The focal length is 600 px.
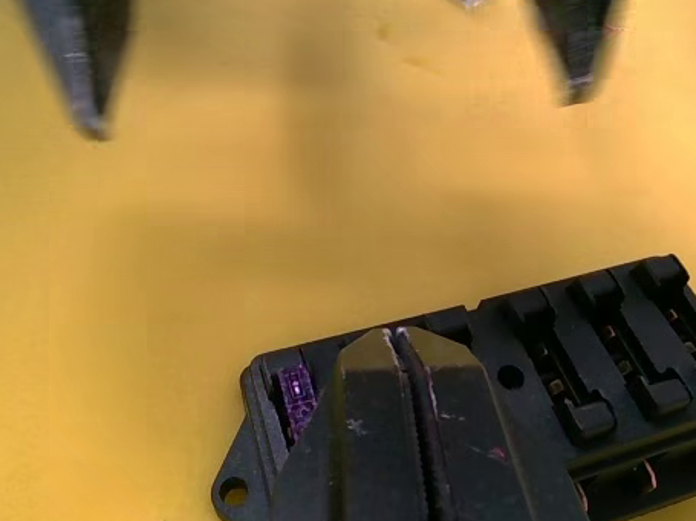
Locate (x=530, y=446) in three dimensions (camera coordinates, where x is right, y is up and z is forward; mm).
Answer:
(20, -21, 66)

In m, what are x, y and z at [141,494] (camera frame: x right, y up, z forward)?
(-0.041, -0.046, 0.117)

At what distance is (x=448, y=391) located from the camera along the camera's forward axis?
0.231 ft

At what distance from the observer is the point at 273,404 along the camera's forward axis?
0.381 feet

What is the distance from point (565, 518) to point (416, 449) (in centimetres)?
1.6

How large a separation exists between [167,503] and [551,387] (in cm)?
8.1

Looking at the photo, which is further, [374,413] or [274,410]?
[274,410]

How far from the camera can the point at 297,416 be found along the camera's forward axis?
11.4 cm

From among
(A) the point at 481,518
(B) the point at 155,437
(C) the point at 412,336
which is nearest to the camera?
(A) the point at 481,518

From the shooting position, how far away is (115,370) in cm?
13.0

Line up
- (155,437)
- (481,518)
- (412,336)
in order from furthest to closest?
(155,437) → (412,336) → (481,518)

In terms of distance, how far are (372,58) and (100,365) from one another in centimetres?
14.0

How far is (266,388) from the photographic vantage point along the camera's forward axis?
4.65 inches

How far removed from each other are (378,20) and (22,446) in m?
0.18

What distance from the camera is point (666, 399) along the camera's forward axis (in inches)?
4.54

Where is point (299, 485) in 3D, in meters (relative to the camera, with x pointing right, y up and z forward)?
(-0.005, -0.023, 0.062)

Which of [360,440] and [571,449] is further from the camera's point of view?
[571,449]

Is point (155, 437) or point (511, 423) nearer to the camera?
point (511, 423)

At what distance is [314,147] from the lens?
0.597 ft

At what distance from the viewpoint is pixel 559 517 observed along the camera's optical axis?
0.194ft

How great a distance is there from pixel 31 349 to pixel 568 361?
11.5cm

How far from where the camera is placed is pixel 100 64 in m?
0.10
